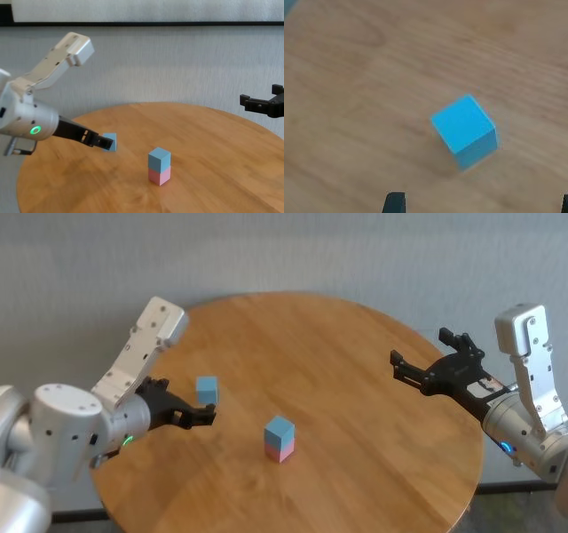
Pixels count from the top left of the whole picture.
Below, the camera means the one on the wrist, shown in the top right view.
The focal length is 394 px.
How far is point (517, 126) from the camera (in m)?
0.270
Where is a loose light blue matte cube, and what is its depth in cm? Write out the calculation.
Pixel: (464, 130)
Edge pixels: (450, 104), (484, 156)
Apparent size = √((484 − 450)² + (156 − 104)²) = 62 px
Actual size ≈ 4.1 cm
Distance = focal length × actual size ÷ apparent size = 394 × 4.1 ÷ 62 = 26.1 cm
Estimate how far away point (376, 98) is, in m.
0.300
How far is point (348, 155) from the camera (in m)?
0.278
